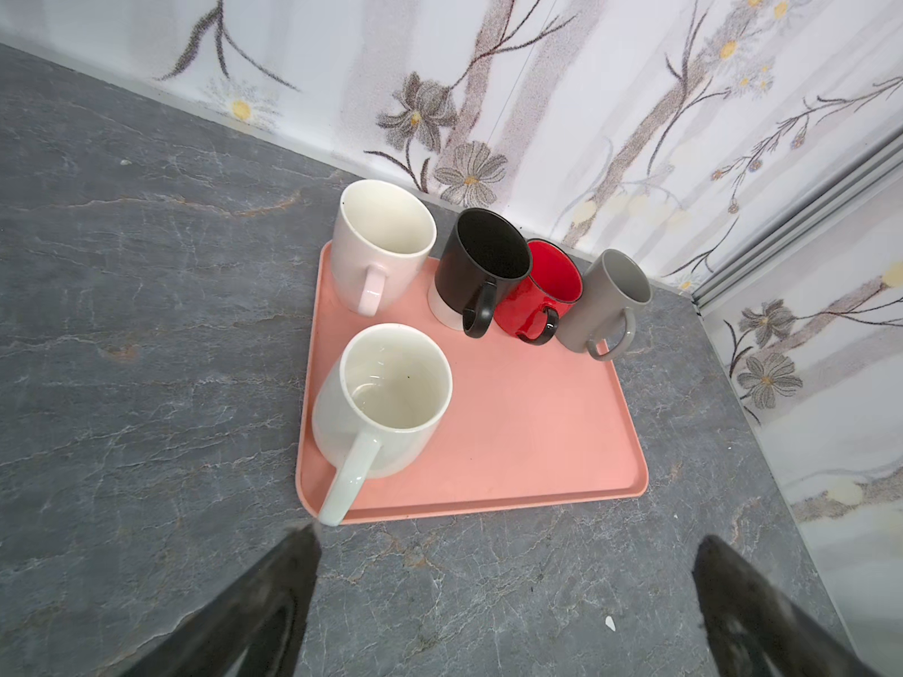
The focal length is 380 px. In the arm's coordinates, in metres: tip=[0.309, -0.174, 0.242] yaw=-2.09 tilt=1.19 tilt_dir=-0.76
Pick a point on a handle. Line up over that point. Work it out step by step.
Handle: pixel (347, 480)
Where the gripper would land: (322, 614)
Offset right in the image ≈ -0.015 m (as if seen from straight overhead; perspective puts the point's pixel right of the landing spot)
Offset up in the image ≈ 0.059 m
Image right, in the arm's axes = (cos(yaw), sin(yaw)) = (cos(-2.09), sin(-2.09)) = (-0.496, -0.868)
Image up, in the arm's axes = (-sin(yaw), cos(yaw)) = (0.868, -0.496)
Move = offset right · image right + offset up · image up = -0.015 · (-0.496, -0.868) + 0.059 · (0.868, -0.496) = (0.059, -0.016) m
Target = tip + move = (0.309, -0.174) + (0.059, -0.016) = (0.368, -0.190) m
Length of the move = √(0.059² + (-0.016)²) = 0.061 m
Lined up before moving (within 0.02 m)? 0.061 ≥ 0.02, so no
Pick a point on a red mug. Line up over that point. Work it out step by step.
Red mug: pixel (528, 313)
Where the gripper would land: (322, 614)
Offset right in the image ≈ 0.139 m
Offset up in the image ≈ 0.264 m
Image right, in the arm's axes = (cos(yaw), sin(yaw)) = (cos(-2.09), sin(-2.09)) = (-0.496, -0.868)
Image up, in the arm's axes = (-sin(yaw), cos(yaw)) = (0.868, -0.496)
Move = offset right · image right + offset up · image up = 0.139 · (-0.496, -0.868) + 0.264 · (0.868, -0.496) = (0.160, -0.252) m
Target = tip + move = (0.309, -0.174) + (0.160, -0.252) = (0.469, -0.426) m
Length of the move = √(0.160² + (-0.252)²) = 0.299 m
Lined up before moving (within 0.02 m)? 0.299 ≥ 0.02, so no
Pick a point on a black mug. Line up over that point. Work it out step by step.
Black mug: pixel (472, 266)
Where the gripper would land: (322, 614)
Offset right in the image ≈ 0.045 m
Offset up in the image ≈ 0.243 m
Image right, in the arm's axes = (cos(yaw), sin(yaw)) = (cos(-2.09), sin(-2.09)) = (-0.496, -0.868)
Image up, in the arm's axes = (-sin(yaw), cos(yaw)) = (0.868, -0.496)
Move = offset right · image right + offset up · image up = 0.045 · (-0.496, -0.868) + 0.243 · (0.868, -0.496) = (0.189, -0.160) m
Target = tip + move = (0.309, -0.174) + (0.189, -0.160) = (0.498, -0.334) m
Length of the move = √(0.189² + (-0.160)²) = 0.248 m
Lined up before moving (within 0.02 m)? 0.248 ≥ 0.02, so no
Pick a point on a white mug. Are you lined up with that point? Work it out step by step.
White mug: pixel (385, 227)
Where the gripper would land: (322, 614)
Offset right in the image ≈ -0.034 m (as if seen from straight overhead; perspective puts the point's pixel right of the landing spot)
Offset up in the image ≈ 0.274 m
Image right, in the arm's axes = (cos(yaw), sin(yaw)) = (cos(-2.09), sin(-2.09)) = (-0.496, -0.868)
Image up, in the arm's axes = (-sin(yaw), cos(yaw)) = (0.868, -0.496)
Move = offset right · image right + offset up · image up = -0.034 · (-0.496, -0.868) + 0.274 · (0.868, -0.496) = (0.255, -0.106) m
Target = tip + move = (0.309, -0.174) + (0.255, -0.106) = (0.564, -0.280) m
Length of the move = √(0.255² + (-0.106)²) = 0.276 m
Lined up (within 0.02 m)? 0.276 ≥ 0.02, so no
